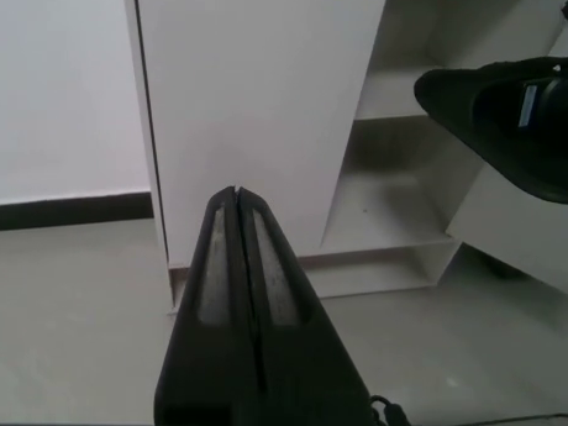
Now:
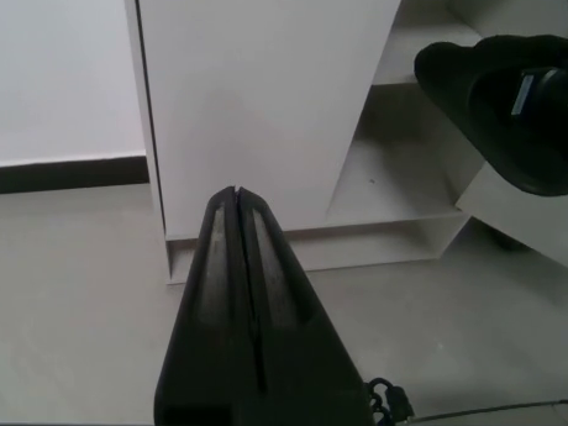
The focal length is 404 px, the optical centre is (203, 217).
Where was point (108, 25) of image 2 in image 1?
[115, 72]
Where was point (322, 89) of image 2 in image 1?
[310, 123]
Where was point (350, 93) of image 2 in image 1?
[335, 126]
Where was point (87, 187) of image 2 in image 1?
[93, 222]
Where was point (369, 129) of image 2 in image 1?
[358, 163]
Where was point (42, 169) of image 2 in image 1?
[51, 205]
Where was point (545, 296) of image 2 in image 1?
[543, 322]
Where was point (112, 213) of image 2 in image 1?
[118, 246]
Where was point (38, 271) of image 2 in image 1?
[46, 302]
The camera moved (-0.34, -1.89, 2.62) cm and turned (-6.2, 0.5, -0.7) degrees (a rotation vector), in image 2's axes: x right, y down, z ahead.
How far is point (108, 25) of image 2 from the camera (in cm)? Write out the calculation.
Same point in image 1: (115, 72)
Lens distortion: small
Corrected for the turn = (115, 72) rotated by (6.2, -0.5, 0.7) degrees = (109, 19)
Parallax in y = 19 - 25 = -6 px, too small to triangulate
Depth ≈ 50.3 cm
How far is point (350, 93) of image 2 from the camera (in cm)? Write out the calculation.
Same point in image 1: (335, 126)
Lens distortion: small
Corrected for the turn = (335, 126) rotated by (6.2, -0.5, 0.7) degrees = (337, 81)
Parallax in x = 337 - 350 = -13 px
Pixels from centre = 337 - 203 = 134 px
Depth = (focal length · move right - pixels from centre · move ahead) / parallax = (404 · (-0.34) - 134 · 2.62) / (-13) = (-137.36 - 351.08) / (-13) = -488.44 / (-13) = 37.6 cm
